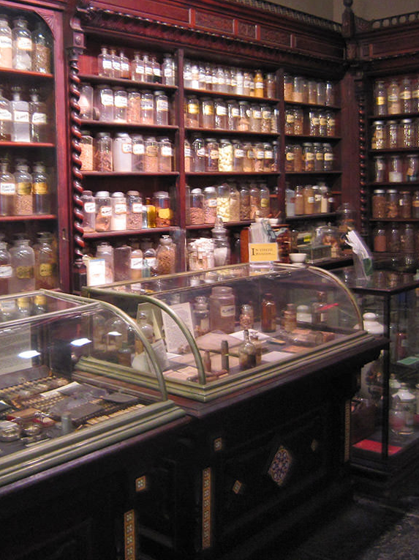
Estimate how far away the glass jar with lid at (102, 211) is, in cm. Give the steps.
Opposite edges: (103, 190), (103, 231)
Physical size ≈ 24.3 cm
Size in the image = 231 - 190 = 41 px
Focal length ≈ 630 px
Depth = focal length × physical size / size in the image = 630 × 24.3 / 41 = 373.4 cm
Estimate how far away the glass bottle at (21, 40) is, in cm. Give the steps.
Opposite edges: (22, 18), (22, 70)
Physical size ≈ 27.2 cm
Size in the image = 70 - 18 = 52 px
Depth = focal length × physical size / size in the image = 630 × 27.2 / 52 = 329.5 cm
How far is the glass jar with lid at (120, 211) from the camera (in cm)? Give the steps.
Opposite edges: (119, 191), (119, 230)
Physical size ≈ 24.0 cm
Size in the image = 230 - 191 = 39 px
Depth = focal length × physical size / size in the image = 630 × 24.0 / 39 = 387.7 cm
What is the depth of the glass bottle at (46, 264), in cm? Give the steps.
Opposite edges: (44, 232), (47, 289)
Physical size ≈ 30.1 cm
Size in the image = √((47 - 44)² + (289 - 232)²) = 57 px
Depth = focal length × physical size / size in the image = 630 × 30.1 / 57 = 332.7 cm
